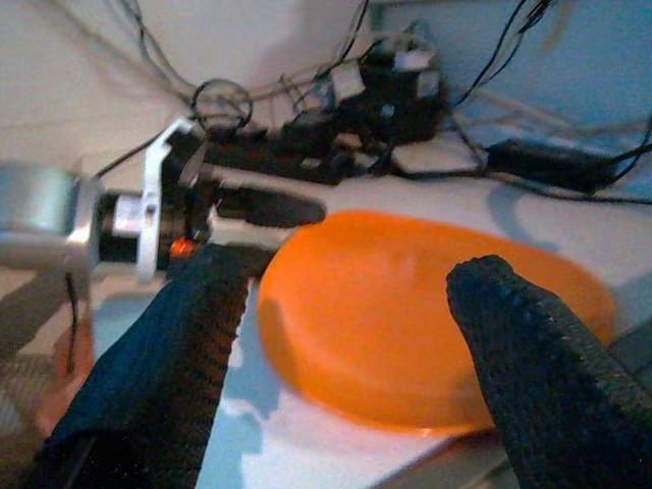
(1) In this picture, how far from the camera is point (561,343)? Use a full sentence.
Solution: From where the picture was taken, point (561,343) is about 6.5 cm away.
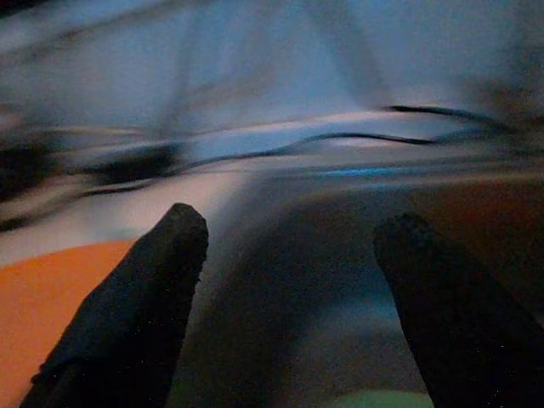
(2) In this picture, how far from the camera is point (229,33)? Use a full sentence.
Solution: From where the picture was taken, point (229,33) is about 37.6 cm away.
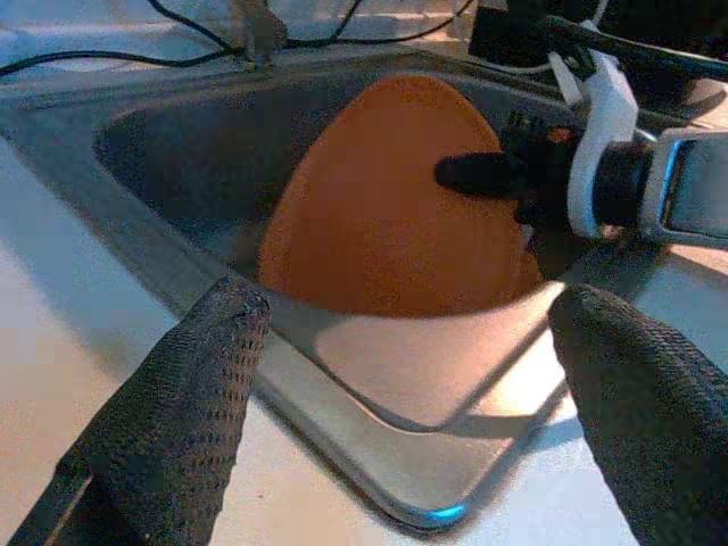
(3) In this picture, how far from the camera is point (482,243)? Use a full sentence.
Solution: From where the picture was taken, point (482,243) is about 31.7 cm away.
